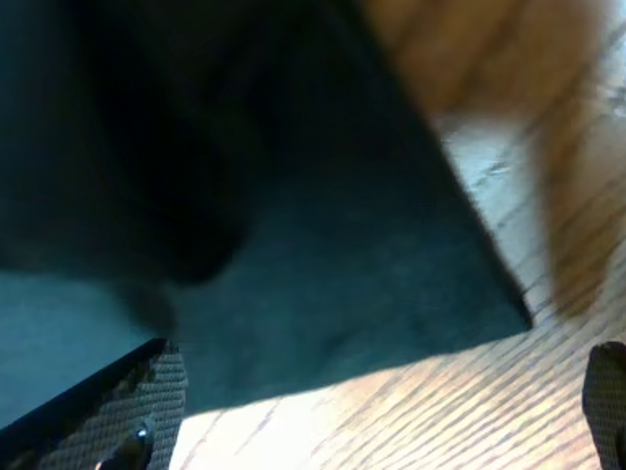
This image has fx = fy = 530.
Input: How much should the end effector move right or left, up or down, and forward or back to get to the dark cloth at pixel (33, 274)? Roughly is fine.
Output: Left: 6 cm, up: 2 cm and forward: 1 cm.
